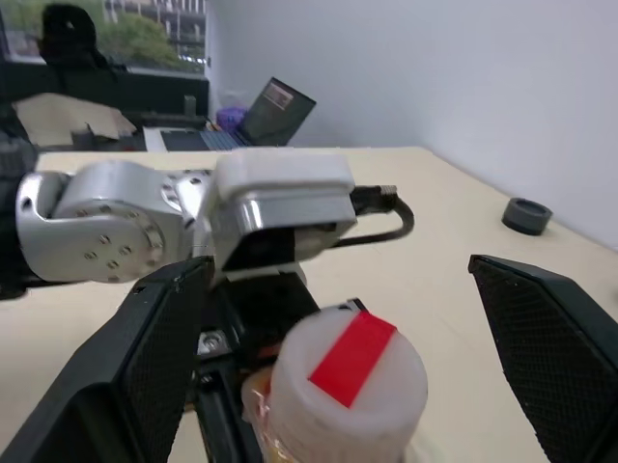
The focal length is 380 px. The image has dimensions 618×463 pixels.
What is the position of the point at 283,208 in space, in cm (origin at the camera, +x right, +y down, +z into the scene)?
(-0.6, -0.7, 11.4)

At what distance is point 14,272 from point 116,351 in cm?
16.9

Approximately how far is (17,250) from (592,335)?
218 mm

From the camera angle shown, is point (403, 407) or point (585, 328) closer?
point (585, 328)

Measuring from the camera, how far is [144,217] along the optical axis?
18.3cm

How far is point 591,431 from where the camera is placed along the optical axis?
0.06 metres

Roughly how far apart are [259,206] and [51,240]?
0.12 m

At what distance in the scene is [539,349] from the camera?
0.245ft

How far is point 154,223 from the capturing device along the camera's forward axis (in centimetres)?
18.6

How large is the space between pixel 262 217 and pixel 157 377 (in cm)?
5.4

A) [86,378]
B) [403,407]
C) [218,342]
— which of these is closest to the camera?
[86,378]

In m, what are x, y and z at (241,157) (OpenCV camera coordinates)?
(-0.019, -0.023, 0.113)

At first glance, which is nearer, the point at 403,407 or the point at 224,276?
the point at 403,407

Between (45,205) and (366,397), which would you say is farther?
(45,205)

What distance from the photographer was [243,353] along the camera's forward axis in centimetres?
13.6

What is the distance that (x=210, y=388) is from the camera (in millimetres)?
139

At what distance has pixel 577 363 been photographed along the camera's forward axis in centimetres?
6.5

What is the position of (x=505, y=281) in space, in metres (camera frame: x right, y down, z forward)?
(0.047, 0.011, 0.088)

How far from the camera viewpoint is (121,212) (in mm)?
179

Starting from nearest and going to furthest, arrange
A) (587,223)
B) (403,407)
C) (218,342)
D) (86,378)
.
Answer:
1. (86,378)
2. (403,407)
3. (218,342)
4. (587,223)

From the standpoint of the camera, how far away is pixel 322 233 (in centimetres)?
12.8

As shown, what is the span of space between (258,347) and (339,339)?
0.04 m

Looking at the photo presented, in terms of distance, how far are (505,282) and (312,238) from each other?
6.1 cm
